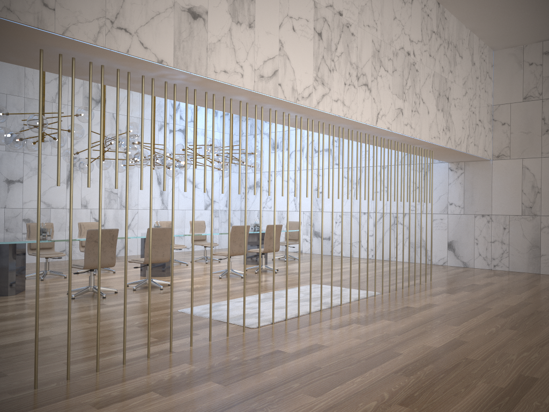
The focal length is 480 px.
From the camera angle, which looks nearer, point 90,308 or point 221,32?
point 221,32

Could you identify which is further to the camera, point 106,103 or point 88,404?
point 106,103

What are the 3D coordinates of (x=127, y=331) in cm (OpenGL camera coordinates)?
(-155, -133, -502)

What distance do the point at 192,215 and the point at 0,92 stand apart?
8.20 metres

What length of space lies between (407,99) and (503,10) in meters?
3.09

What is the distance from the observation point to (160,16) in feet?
12.8

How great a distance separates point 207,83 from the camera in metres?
4.53

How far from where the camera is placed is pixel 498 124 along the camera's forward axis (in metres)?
10.8

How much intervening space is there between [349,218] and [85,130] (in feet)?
24.0

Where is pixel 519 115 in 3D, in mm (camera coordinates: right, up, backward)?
(5418, 1995, -10502)

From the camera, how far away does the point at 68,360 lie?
11.8 feet

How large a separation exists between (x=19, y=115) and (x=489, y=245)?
11030 mm

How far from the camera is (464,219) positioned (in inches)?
443

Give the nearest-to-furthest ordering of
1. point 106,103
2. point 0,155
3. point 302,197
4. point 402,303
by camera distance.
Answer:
point 402,303 → point 0,155 → point 106,103 → point 302,197

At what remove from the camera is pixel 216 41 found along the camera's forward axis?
172 inches

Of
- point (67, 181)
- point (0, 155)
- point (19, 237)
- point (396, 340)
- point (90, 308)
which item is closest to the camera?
point (396, 340)

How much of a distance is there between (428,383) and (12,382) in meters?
3.14

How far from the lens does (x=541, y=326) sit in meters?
5.49

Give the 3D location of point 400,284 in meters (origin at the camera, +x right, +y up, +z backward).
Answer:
(2.26, -1.40, -8.55)

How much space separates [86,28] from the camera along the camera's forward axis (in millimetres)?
3418

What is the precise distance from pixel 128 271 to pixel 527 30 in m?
9.47

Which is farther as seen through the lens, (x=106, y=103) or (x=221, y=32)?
(x=106, y=103)

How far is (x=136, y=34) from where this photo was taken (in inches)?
147
